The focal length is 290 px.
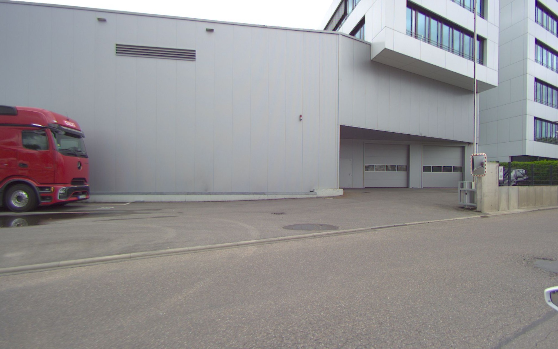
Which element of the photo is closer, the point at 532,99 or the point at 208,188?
the point at 208,188

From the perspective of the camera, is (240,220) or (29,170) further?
(29,170)

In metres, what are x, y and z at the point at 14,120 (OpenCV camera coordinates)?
(-9.90, -2.00, 10.63)

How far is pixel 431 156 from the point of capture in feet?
80.9

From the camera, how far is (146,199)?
14426mm

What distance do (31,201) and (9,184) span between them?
91 cm

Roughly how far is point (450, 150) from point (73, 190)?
27.0 m

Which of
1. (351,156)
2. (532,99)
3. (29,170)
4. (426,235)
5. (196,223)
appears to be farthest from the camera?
(532,99)

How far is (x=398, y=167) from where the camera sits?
2602cm

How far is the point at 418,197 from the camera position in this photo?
14796mm

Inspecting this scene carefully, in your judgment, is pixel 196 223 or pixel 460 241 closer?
pixel 460 241

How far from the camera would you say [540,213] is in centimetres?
1146

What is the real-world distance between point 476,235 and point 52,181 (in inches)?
563

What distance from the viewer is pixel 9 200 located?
1067 cm

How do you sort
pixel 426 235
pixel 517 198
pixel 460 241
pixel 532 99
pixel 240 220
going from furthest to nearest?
pixel 532 99 > pixel 517 198 > pixel 240 220 > pixel 426 235 > pixel 460 241

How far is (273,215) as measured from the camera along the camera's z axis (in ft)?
31.5

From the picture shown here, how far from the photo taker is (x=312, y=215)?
9576 mm

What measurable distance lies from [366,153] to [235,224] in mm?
18218

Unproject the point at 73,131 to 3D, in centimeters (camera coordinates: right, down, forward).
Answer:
(-898, -187, 1235)

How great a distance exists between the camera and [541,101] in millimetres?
28860

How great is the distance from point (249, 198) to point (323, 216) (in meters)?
6.58

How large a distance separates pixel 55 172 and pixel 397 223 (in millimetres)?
12491

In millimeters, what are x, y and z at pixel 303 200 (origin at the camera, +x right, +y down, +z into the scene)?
(1088, 1106, 13802)
